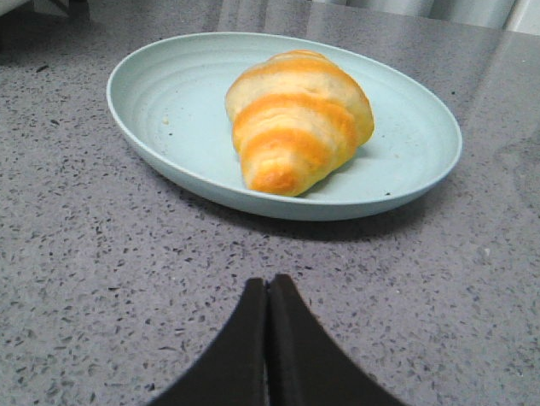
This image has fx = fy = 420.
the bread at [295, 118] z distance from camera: 0.208m
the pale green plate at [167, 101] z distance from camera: 0.266m
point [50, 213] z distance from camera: 0.186m
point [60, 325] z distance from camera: 0.146m
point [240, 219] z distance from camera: 0.200m
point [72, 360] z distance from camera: 0.137m
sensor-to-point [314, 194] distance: 0.220m
